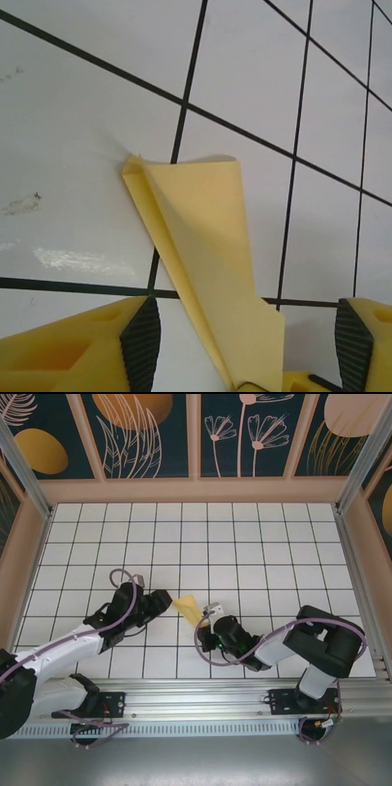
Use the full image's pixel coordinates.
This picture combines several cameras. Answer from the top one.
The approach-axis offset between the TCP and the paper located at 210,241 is 107 mm.
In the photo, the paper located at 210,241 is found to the left of the gripper.
